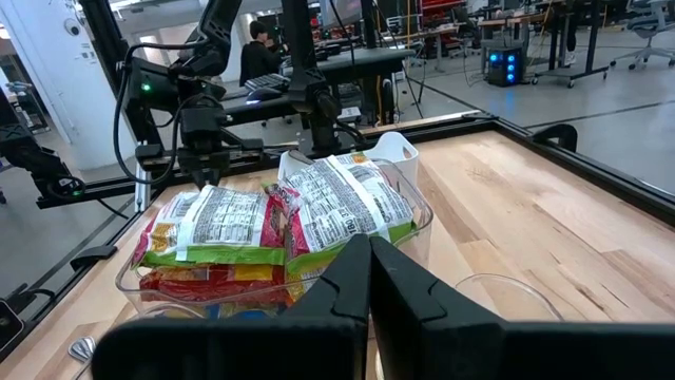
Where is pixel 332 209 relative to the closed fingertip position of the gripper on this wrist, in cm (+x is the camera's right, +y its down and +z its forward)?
(-1.5, -0.5, 16.5)

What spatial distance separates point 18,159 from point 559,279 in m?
0.95

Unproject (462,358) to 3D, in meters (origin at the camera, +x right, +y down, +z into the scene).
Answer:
(0.016, 0.022, 0.044)

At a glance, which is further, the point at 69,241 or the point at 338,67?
the point at 69,241

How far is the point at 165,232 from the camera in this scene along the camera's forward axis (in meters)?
0.27

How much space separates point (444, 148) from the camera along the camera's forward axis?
0.69 meters

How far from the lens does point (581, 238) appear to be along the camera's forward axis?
383 millimetres

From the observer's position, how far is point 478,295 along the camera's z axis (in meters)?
0.33

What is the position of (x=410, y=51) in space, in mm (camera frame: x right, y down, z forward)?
(263, -511, 1240)

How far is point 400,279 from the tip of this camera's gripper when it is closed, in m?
0.04

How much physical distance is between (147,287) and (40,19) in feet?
14.12

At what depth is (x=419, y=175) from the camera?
0.60 metres

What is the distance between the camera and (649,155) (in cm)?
250.3

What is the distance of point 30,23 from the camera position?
125.71 inches

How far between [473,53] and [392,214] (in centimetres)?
632.2

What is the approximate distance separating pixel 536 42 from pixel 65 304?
635.9cm

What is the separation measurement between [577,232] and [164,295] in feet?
1.42

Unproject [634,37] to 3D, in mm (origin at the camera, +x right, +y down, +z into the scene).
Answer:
(4517, -2360, 5189)

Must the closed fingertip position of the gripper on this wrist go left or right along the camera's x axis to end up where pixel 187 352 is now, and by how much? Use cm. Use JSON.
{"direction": "left", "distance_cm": 2.6}

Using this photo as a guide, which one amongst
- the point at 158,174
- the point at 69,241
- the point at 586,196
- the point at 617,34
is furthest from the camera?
the point at 617,34

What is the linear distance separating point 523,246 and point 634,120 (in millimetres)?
3784

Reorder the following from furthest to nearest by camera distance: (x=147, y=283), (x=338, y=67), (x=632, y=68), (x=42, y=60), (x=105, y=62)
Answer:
(x=632, y=68), (x=42, y=60), (x=338, y=67), (x=105, y=62), (x=147, y=283)

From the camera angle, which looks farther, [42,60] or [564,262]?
[42,60]

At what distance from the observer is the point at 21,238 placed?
2.75m

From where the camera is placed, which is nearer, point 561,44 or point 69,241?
point 69,241

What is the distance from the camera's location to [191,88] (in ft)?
1.74

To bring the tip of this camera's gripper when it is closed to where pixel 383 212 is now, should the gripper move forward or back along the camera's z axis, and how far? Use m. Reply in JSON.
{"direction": "forward", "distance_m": 0.160}
